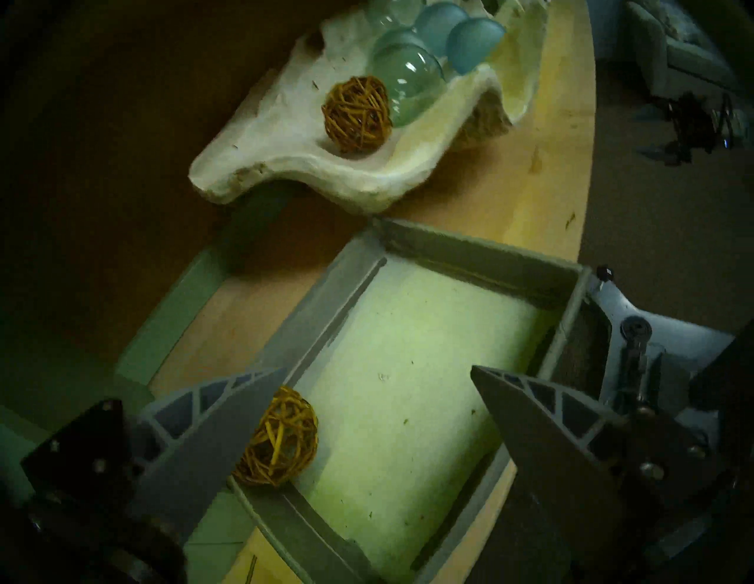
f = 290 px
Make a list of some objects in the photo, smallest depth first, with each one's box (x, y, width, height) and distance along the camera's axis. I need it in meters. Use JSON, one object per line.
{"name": "brown wicker ball", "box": [233, 386, 85, 101], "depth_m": 0.194}
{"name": "brown wicker ball", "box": [322, 76, 70, 77], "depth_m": 0.275}
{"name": "glass ball", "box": [447, 17, 58, 58], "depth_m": 0.316}
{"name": "glass ball", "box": [368, 44, 77, 83], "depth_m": 0.320}
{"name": "glass ball", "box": [371, 27, 58, 28], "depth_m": 0.365}
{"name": "glass ball", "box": [414, 1, 55, 58], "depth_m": 0.384}

